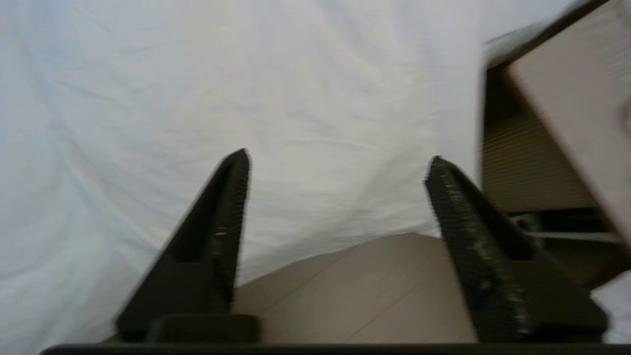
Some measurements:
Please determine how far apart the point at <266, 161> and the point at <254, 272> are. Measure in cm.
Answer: approx. 14.9 centimetres
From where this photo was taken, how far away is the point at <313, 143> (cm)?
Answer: approx. 36.0 centimetres
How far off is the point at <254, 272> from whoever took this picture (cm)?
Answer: approx. 40.5 centimetres
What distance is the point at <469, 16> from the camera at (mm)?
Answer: approx. 384 millimetres
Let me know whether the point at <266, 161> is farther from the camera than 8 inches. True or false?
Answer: true
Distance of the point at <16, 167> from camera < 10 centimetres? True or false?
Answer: false
